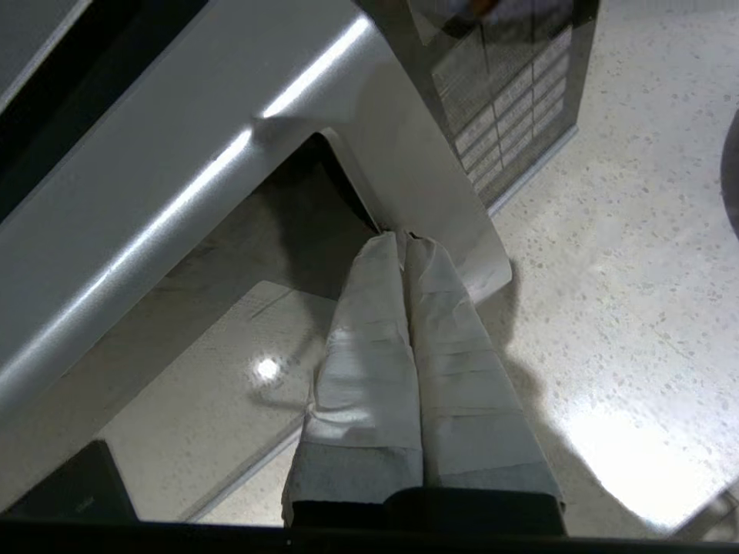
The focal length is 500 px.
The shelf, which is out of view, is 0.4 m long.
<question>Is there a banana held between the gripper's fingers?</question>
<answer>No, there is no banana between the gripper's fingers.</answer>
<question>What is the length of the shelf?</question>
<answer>The shelf is 0.4 m long.</answer>
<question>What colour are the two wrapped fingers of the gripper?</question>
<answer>The two wrapped fingers are white.</answer>
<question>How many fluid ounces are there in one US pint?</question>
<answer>There are 16 US fluid ounces in one US pint.</answer>
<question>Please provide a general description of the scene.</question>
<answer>A gripper with two wrapped fingers reaches towards the metallic frame of an appliance that has dark, glossy panels. A speckled surface is visible to the right, with a bright reflection of light on it.</answer>
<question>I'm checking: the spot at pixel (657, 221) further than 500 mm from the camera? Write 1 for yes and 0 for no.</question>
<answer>0</answer>
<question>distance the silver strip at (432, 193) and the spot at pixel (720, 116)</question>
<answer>~295 mm</answer>
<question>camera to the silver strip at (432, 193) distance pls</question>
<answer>~132 mm</answer>
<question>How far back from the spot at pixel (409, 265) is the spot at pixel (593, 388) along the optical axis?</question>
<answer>~207 mm</answer>
